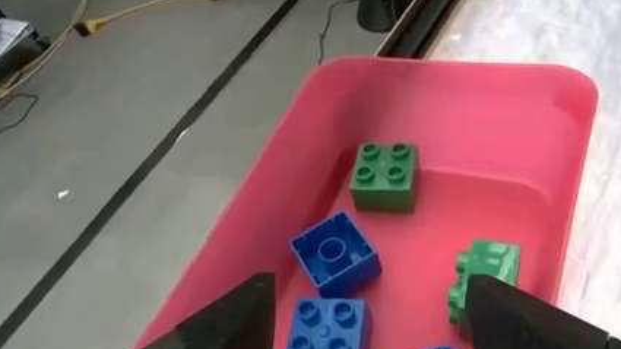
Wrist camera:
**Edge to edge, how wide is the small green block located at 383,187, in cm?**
Maybe 3.2 cm.

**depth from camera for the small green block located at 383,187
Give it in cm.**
Roughly 24.2 cm.

